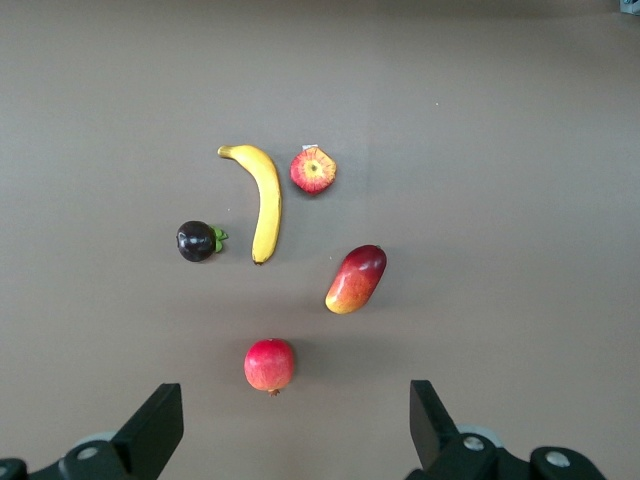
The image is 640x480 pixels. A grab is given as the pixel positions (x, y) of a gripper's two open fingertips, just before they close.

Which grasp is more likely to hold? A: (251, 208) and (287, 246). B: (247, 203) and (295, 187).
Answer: A

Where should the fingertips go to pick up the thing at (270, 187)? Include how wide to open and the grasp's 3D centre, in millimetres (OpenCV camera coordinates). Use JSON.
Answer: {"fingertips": [[254, 201], [288, 189]], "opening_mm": 57, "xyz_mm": [-81, -77, 611]}

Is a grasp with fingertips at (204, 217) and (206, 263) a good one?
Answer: Yes

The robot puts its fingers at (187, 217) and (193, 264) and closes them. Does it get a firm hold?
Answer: Yes

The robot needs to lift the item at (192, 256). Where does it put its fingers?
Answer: [[194, 213], [209, 265]]

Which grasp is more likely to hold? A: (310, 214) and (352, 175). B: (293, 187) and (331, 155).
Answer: B

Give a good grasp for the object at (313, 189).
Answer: [[285, 174], [340, 171]]

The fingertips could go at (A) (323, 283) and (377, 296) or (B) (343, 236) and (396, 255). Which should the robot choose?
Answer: A

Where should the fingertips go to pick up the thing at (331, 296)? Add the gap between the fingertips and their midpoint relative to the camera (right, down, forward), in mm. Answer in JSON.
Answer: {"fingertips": [[332, 267], [379, 290]], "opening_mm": 82, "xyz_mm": [52, 54, 609]}

